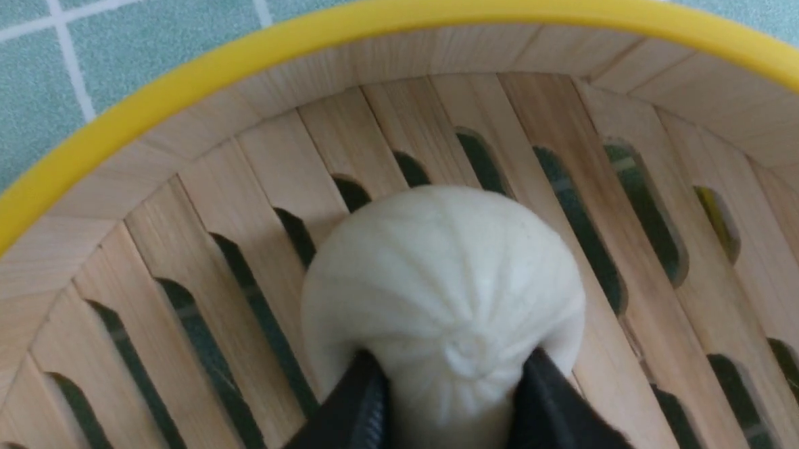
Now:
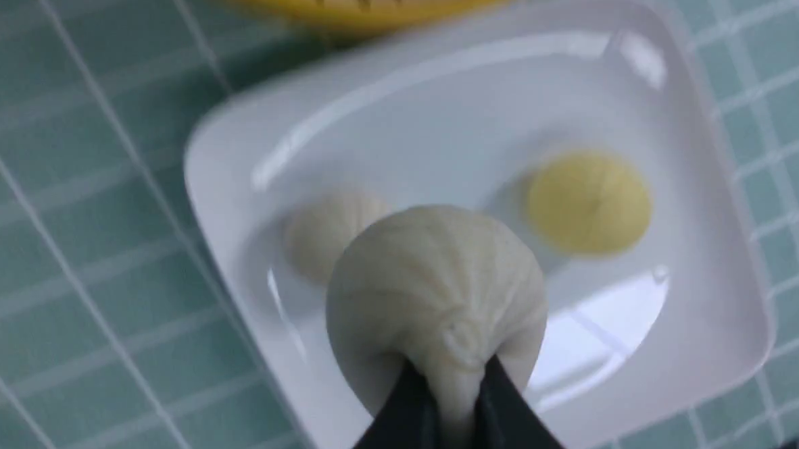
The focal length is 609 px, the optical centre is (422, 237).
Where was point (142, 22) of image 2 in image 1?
out of view
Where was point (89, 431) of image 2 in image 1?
out of view
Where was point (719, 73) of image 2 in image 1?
out of view
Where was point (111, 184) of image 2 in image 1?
out of view
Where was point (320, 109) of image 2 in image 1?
out of view
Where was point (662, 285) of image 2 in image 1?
out of view
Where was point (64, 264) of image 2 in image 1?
out of view
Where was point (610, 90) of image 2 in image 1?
out of view
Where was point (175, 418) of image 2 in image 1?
out of view
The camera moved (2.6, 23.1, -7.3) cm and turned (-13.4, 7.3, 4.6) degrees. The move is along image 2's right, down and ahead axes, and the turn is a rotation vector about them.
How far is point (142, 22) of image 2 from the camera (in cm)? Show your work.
Match in image 1: out of view, so can't triangulate
Depth ≈ 25.5 cm
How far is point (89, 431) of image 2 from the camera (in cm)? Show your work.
Match in image 1: out of view, so can't triangulate
Depth ≈ 26.9 cm
